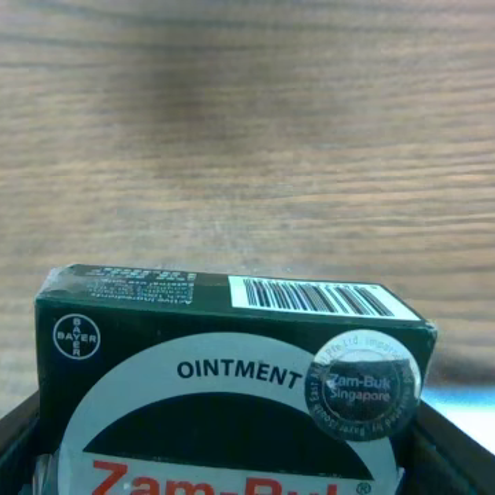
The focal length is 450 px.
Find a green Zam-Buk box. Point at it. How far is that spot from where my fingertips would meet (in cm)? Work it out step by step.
Where the fingertips would meet: pixel (204, 407), depth ~ 9.5 cm
Green Zam-Buk box: pixel (230, 384), depth ~ 6.6 cm
Ahead = object depth - fingertip depth = 6.6 - 9.5 = -2.9 cm
Right of the fingertips ~ 0.4 cm
Down from the fingertips ~ -1.4 cm
Distance = sqrt(ahead**2 + right**2 + down**2) = sqrt((-2.9)**2 + 0.4**2 + (-1.4)**2) = 3.2 cm
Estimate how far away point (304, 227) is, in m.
0.243
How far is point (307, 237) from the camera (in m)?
0.243
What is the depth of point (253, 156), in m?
0.242
